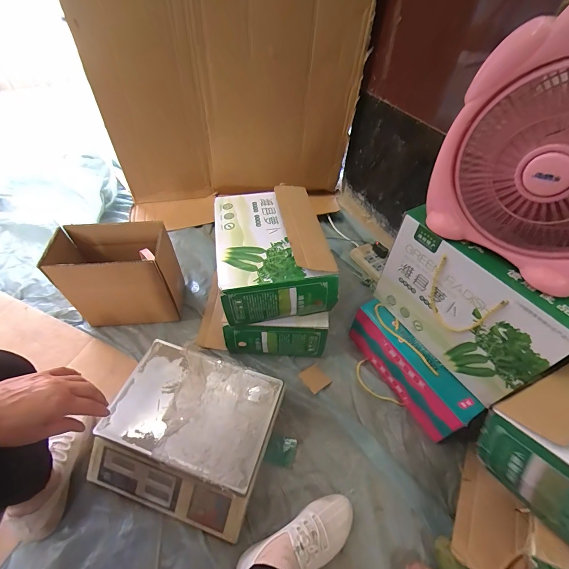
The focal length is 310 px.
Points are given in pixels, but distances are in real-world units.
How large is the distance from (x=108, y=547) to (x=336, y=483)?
0.466 m

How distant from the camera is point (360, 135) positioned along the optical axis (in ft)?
3.720

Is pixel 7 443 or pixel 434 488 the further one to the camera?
pixel 434 488

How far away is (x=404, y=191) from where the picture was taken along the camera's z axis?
1.044 meters

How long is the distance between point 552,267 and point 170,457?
2.461ft

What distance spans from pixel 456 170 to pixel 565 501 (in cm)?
50.0

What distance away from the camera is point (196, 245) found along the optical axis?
1.107 meters

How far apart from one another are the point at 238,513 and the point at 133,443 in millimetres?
246

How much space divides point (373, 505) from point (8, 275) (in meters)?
1.256

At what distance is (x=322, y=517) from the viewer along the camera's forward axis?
1.944ft

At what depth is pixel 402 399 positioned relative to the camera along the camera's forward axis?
0.788 m

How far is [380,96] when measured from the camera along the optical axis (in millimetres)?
970

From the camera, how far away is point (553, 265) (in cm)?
49.3

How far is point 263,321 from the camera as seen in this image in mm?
749

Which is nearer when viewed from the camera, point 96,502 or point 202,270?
point 96,502

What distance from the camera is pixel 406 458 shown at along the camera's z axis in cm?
70.4

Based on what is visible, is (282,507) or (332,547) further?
(282,507)

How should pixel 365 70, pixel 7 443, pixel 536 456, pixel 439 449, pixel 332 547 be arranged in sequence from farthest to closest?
pixel 365 70
pixel 439 449
pixel 332 547
pixel 536 456
pixel 7 443

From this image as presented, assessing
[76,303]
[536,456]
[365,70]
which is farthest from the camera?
[365,70]

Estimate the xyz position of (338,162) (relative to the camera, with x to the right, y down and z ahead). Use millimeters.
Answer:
(213, -483, 1236)

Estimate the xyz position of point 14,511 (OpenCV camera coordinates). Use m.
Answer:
(-0.475, 0.399, 0.547)

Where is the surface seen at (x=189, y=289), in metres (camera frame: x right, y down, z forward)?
(-0.309, 0.017, 1.006)

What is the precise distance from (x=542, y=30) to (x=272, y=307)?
601 millimetres
